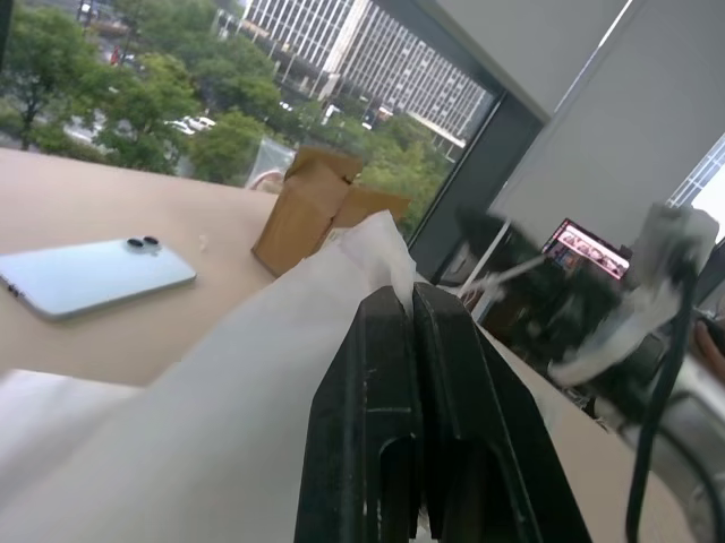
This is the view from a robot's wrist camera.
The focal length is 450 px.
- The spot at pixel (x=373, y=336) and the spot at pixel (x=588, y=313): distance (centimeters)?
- 20.1cm
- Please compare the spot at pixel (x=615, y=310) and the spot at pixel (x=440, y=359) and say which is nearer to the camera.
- the spot at pixel (x=440, y=359)
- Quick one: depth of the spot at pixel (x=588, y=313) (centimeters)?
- 23.3cm
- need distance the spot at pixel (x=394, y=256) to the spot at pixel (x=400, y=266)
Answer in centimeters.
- 0.5cm
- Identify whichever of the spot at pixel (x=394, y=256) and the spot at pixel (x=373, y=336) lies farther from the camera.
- the spot at pixel (x=394, y=256)
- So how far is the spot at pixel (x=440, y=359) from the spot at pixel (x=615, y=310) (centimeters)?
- 20.0cm
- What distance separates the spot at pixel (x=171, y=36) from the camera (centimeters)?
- 89.9cm
